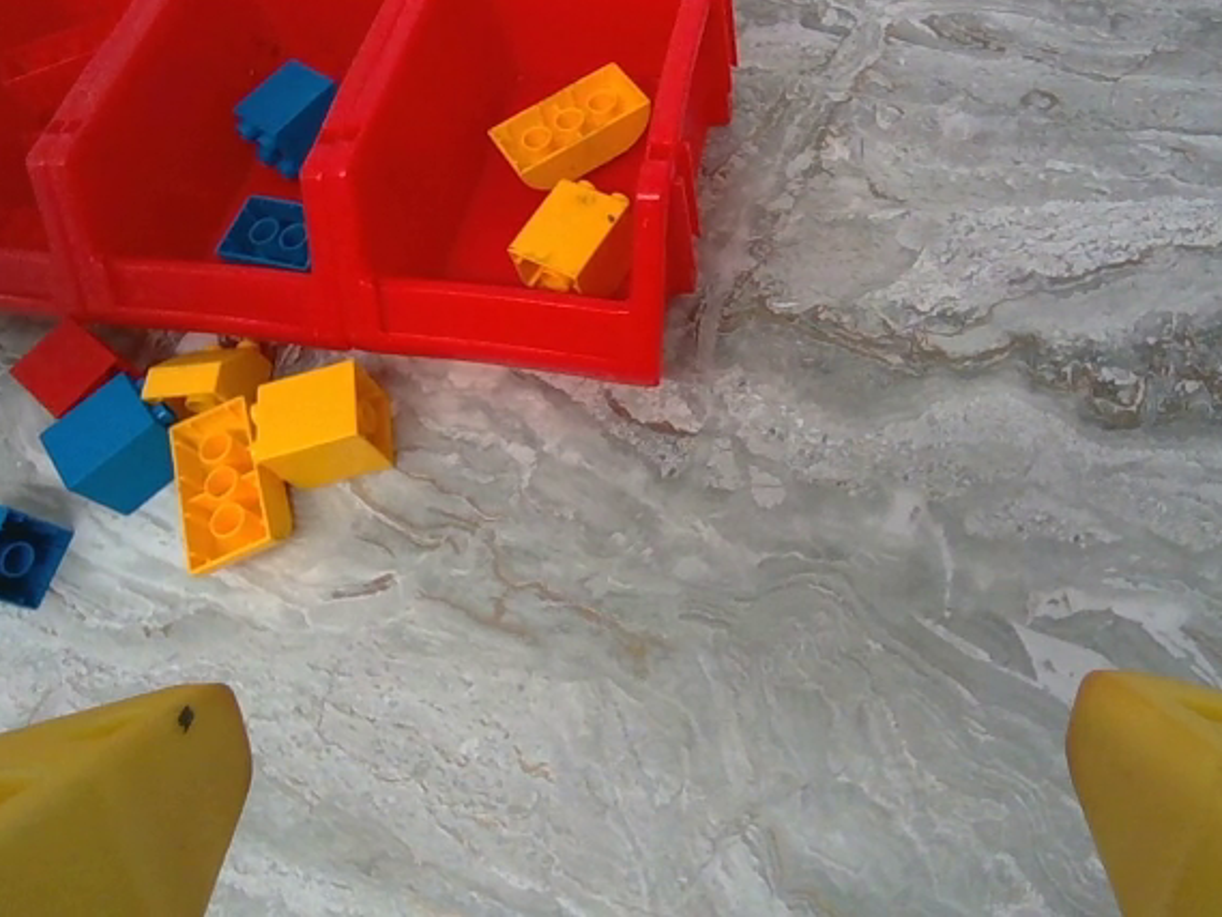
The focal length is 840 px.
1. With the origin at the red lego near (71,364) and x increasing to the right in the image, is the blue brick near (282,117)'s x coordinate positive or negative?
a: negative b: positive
b
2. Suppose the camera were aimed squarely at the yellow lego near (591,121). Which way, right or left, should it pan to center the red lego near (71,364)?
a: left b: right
a
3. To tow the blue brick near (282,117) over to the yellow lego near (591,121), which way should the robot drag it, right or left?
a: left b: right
b
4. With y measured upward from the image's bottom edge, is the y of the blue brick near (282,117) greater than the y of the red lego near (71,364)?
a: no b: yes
b
